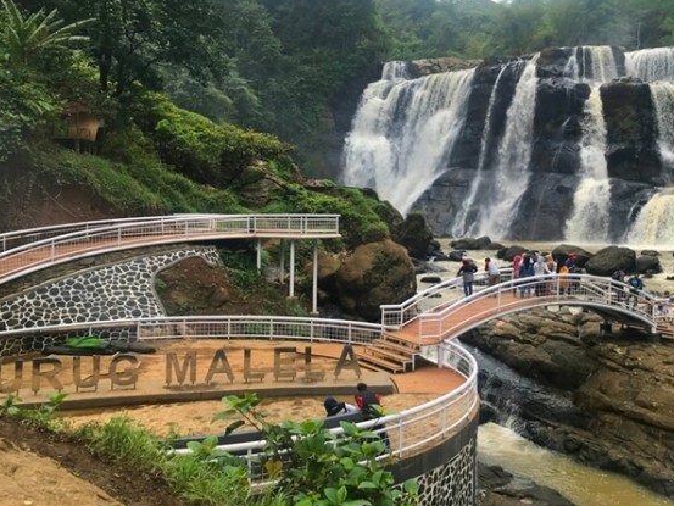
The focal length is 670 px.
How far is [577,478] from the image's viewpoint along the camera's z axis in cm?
1502

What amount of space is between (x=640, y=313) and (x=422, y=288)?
1162 centimetres

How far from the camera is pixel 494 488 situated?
14.1 m

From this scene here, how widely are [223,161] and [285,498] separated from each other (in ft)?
76.1

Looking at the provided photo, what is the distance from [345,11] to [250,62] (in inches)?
528

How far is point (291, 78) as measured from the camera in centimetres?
5634

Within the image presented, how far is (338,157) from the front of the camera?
56.3 meters

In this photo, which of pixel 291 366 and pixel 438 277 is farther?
pixel 438 277

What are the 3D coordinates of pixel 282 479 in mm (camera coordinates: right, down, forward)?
(-495, 2052, 6109)

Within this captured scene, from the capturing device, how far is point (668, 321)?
18633mm

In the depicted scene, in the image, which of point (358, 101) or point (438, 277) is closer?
point (438, 277)

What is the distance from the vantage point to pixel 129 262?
18.0 metres

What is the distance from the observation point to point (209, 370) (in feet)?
42.8

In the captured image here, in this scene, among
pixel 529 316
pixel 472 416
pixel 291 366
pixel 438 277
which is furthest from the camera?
pixel 438 277

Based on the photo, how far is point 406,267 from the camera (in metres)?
24.0

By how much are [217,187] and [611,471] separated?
18.3 metres

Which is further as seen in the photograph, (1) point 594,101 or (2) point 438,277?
(1) point 594,101

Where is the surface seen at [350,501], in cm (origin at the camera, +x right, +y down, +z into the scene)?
(11, 193, 521)

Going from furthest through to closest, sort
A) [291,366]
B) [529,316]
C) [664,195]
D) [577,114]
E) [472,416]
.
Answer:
1. [577,114]
2. [664,195]
3. [529,316]
4. [291,366]
5. [472,416]

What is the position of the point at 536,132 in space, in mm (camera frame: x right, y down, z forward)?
(13881, -8379, 46118)

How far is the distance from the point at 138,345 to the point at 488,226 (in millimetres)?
32372

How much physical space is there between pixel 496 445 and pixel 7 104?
15696 mm

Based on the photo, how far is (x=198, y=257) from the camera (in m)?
19.4
